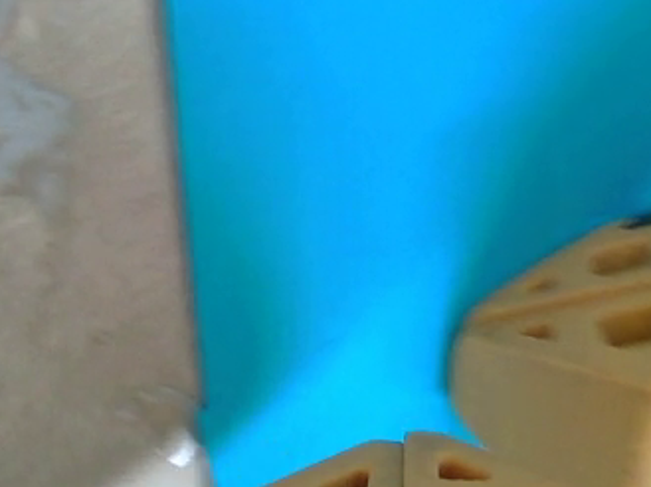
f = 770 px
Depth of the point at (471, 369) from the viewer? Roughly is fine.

Approx. 12 cm.

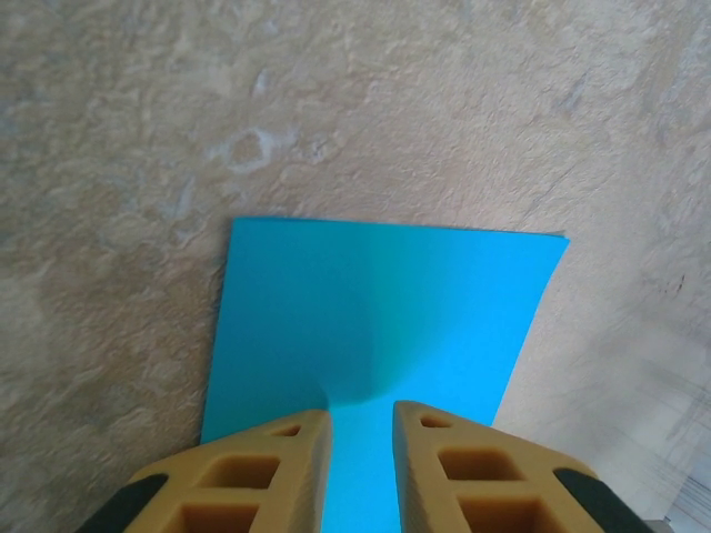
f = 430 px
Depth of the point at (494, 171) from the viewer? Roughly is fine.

Approx. 9 cm.

